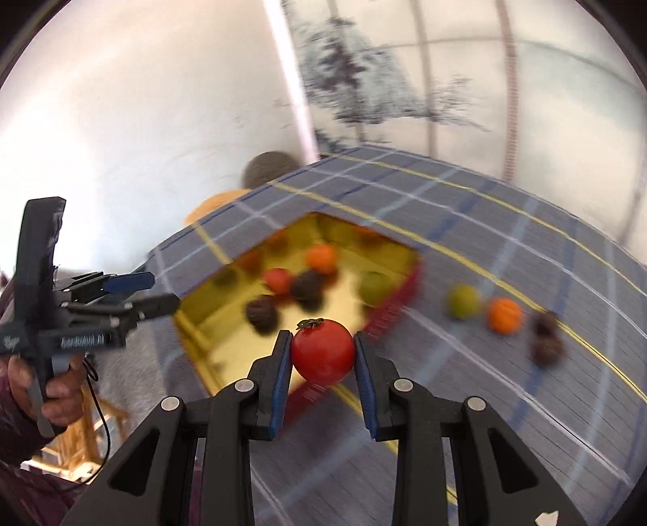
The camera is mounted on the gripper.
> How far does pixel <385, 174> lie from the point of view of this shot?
0.515 meters
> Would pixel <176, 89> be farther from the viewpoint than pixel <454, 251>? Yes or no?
yes
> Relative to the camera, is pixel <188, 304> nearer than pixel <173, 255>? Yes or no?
yes
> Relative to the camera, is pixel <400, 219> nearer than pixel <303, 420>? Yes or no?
no
